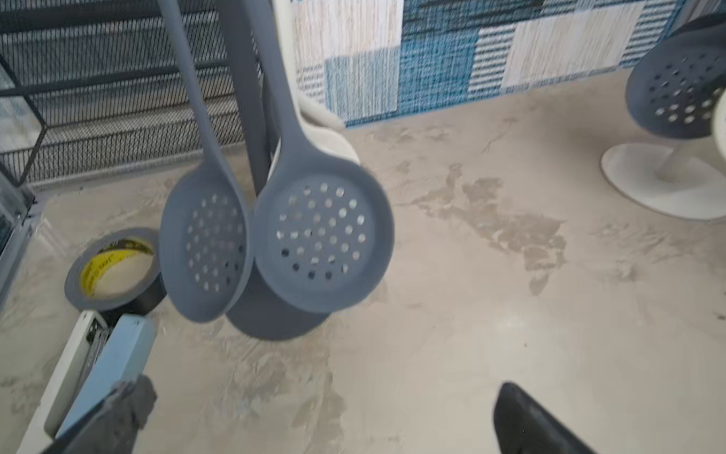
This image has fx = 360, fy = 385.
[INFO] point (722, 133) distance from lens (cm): 38
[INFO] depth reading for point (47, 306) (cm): 37
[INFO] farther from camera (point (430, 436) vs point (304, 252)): point (430, 436)
